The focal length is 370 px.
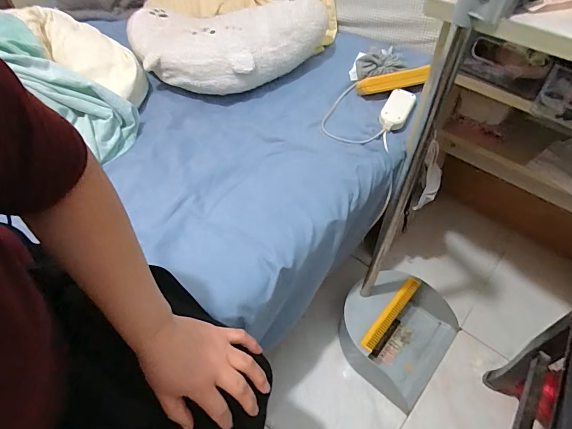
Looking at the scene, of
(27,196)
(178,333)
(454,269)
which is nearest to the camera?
(27,196)

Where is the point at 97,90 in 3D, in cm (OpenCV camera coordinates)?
(-39.3, -25.9, 77.1)

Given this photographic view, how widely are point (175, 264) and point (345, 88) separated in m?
0.604

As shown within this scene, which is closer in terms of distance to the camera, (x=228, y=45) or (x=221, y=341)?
(x=221, y=341)

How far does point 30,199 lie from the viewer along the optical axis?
13.38 inches

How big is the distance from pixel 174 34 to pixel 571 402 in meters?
1.123

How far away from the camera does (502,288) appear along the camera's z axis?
1.079m

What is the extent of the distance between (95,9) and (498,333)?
1512mm

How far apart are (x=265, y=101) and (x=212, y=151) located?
215 mm

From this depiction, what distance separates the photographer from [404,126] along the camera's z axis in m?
0.825

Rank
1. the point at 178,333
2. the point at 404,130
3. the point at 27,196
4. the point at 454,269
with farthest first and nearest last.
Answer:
1. the point at 454,269
2. the point at 404,130
3. the point at 178,333
4. the point at 27,196

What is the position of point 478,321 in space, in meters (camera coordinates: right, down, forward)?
(0.529, 0.294, 1.005)

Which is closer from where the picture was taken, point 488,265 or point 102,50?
point 102,50

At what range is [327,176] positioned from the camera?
728 millimetres

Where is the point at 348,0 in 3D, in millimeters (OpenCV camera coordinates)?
(164, -562, 968)

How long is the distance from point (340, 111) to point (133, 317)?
0.666 m

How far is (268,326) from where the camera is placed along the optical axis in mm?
685

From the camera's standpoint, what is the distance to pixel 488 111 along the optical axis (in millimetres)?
838

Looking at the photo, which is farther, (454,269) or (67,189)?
(454,269)

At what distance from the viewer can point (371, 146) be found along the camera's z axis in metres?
0.783

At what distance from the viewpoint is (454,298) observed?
1029mm

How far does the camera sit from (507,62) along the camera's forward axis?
619 millimetres

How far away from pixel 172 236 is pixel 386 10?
0.757 m
